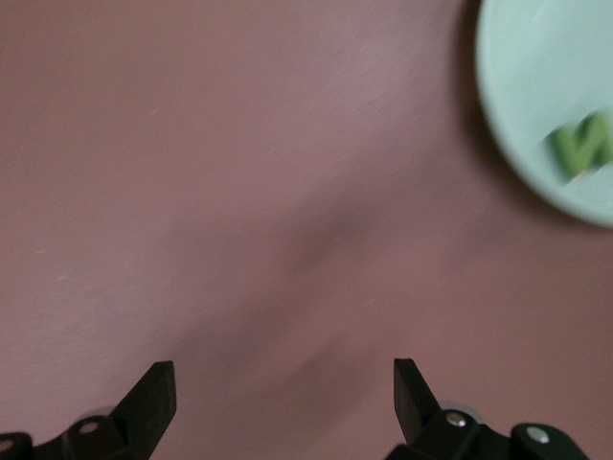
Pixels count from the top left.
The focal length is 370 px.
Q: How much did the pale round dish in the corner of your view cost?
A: I can't tell what it cost from a photo.
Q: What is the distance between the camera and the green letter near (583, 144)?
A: Approx. 21.1 centimetres
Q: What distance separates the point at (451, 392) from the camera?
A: Approx. 24.1 centimetres
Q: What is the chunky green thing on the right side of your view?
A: It is a letter shape that looks like an N or a W.
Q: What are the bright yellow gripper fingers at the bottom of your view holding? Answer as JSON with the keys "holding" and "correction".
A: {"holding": null, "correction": "The gripper fingers are black, not bright yellow, and nothing is between them."}
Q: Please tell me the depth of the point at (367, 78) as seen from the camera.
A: Approx. 21.3 centimetres
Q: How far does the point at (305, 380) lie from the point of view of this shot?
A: Approx. 23.9 centimetres
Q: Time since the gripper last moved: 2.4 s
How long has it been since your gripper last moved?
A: It has been 2.4 s since my gripper last moved.
